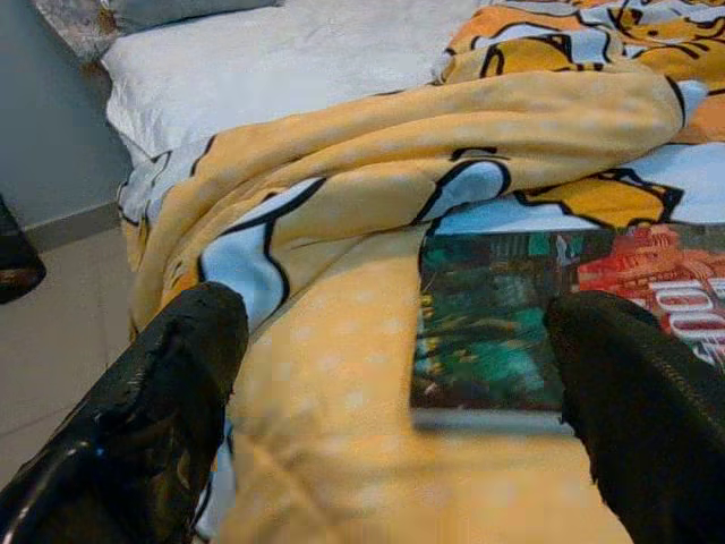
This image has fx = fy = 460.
(1) Give me the depth of pixel (207, 17). Roughly is fine.
Solution: 112 centimetres
(2) Give the depth of pixel (271, 290) relative to the camera. Roughly is fine.
Solution: 29 centimetres
(3) So which is further, pixel (646, 445) or pixel (103, 27)?
Solution: pixel (103, 27)
